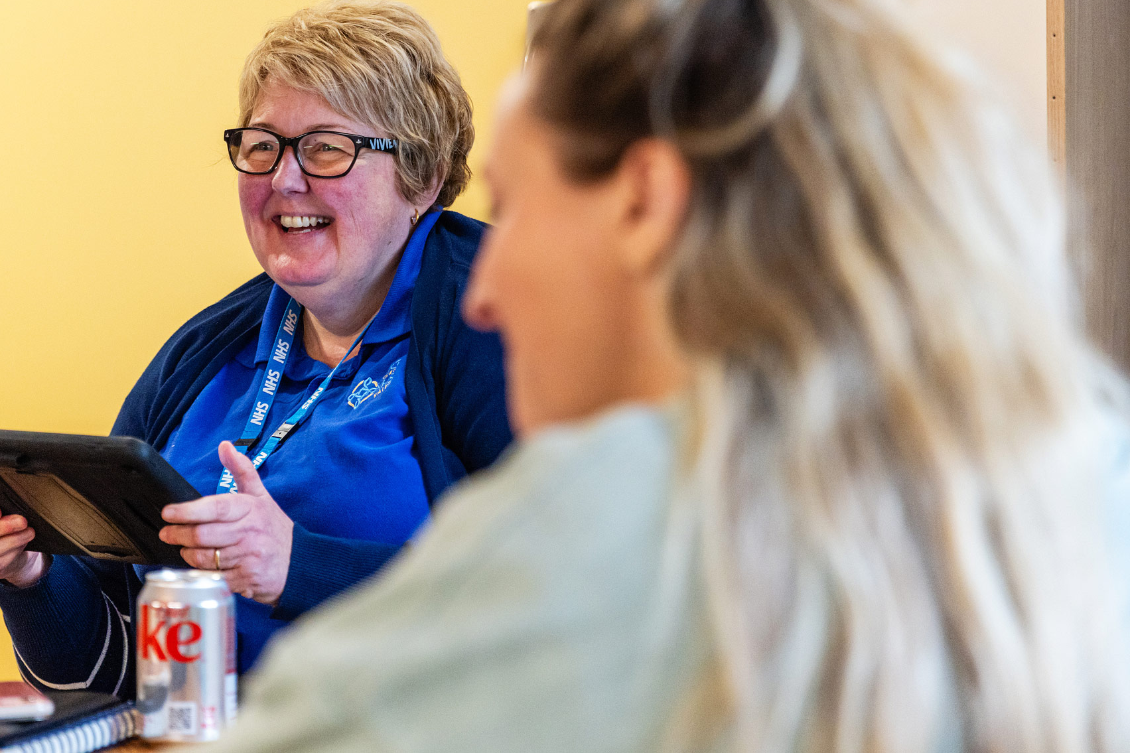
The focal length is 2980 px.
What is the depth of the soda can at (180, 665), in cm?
200.3
